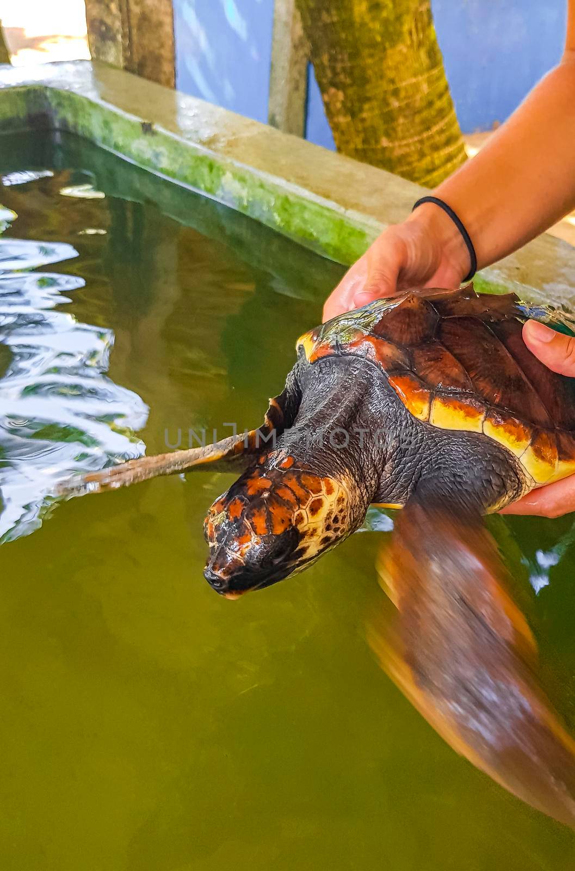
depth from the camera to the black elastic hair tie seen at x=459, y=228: 62.2 cm
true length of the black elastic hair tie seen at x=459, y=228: 5.8 cm
